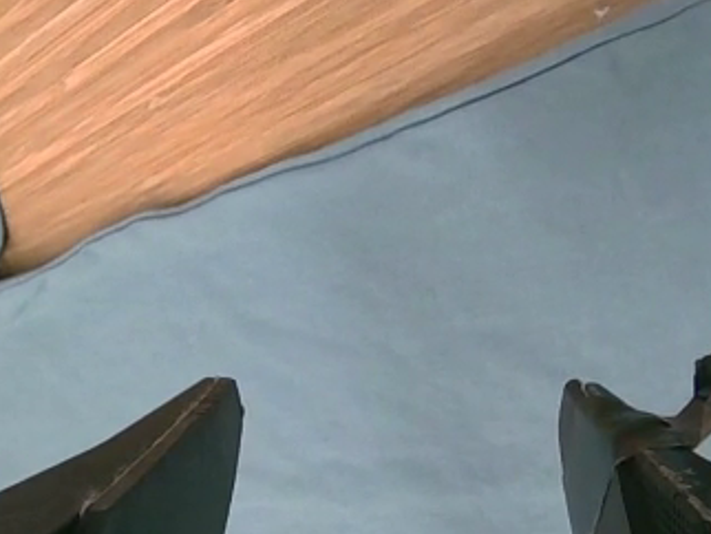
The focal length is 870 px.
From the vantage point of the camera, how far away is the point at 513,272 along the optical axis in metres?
0.24

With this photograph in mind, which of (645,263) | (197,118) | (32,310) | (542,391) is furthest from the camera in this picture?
(32,310)

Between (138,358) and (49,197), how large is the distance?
0.226ft

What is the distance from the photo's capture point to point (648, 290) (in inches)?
8.80

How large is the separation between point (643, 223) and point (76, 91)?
0.20m

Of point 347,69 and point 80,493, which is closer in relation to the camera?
point 80,493

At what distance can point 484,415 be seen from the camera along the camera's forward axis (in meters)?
0.26

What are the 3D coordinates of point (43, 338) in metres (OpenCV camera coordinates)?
(-0.126, 0.029, 0.359)

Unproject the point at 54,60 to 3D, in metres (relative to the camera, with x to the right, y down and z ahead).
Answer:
(-0.104, -0.072, 0.309)

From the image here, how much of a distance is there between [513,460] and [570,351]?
0.04 meters

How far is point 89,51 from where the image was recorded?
0.983ft

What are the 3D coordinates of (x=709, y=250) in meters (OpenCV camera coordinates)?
(0.089, -0.004, 0.212)

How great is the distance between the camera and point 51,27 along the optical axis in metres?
0.30

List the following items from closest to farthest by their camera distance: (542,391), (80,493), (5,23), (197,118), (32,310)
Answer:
(80,493)
(542,391)
(197,118)
(5,23)
(32,310)

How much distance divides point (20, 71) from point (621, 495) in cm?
27.9

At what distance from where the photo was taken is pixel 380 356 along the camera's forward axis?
276mm

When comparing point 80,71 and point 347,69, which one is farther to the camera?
point 80,71

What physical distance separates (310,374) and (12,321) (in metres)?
0.15

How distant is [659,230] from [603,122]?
0.03 metres

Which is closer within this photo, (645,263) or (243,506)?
(645,263)

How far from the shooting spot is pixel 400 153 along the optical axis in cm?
24.9

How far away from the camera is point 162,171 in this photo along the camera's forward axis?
30.0 cm

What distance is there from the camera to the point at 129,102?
298mm
